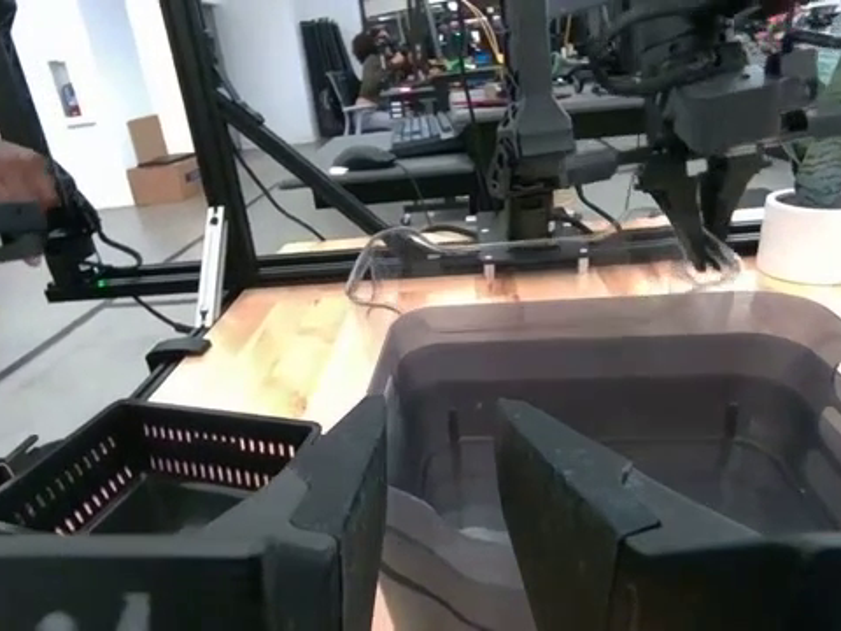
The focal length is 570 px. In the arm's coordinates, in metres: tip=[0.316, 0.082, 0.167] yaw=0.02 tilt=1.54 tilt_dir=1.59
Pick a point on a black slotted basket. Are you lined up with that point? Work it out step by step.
Black slotted basket: pixel (158, 465)
Spot straight below the gripper: below the picture
Gap right in the picture ≈ -0.182 m
Gap up in the picture ≈ 0.215 m
Picture right, in the arm's axes = (cos(yaw), sin(yaw)) = (cos(0.02), sin(0.02)) = (1.000, 0.020)
Picture up, in the arm's axes = (-sin(yaw), cos(yaw)) = (-0.020, 1.000)
Move = gap right * picture right + gap up * picture up = -0.182 * (1.000, 0.020) + 0.215 * (-0.020, 1.000) = (-0.186, 0.211) m
New position = tip + move = (0.316, 0.082) + (-0.186, 0.211) = (0.130, 0.293) m
Distance to move = sqrt((-0.186)^2 + 0.211^2) = 0.281 m
Lined up (within 0.02 m)? 0.281 >= 0.02, so no
